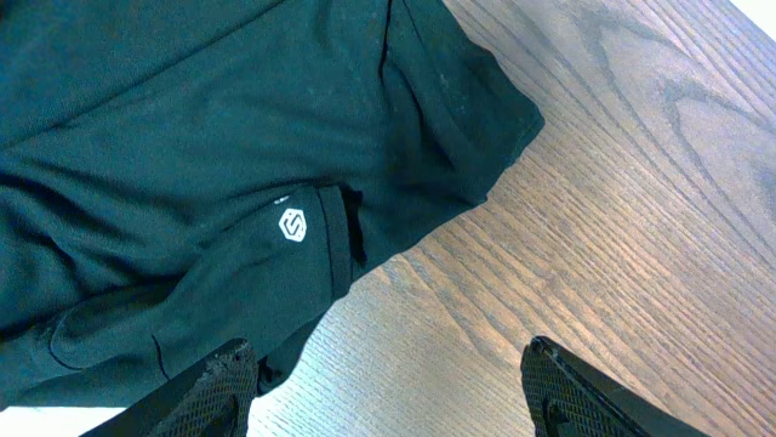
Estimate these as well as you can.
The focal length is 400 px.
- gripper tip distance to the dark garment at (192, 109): 22.9 centimeters.
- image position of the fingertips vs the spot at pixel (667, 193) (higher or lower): Lower.
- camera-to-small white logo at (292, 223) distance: 23.1 centimeters.
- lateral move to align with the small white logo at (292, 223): Left: 5.7 centimeters.
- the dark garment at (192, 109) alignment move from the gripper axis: Left: 12.9 centimeters and up: 2.4 centimeters.
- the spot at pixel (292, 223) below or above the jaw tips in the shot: Above.
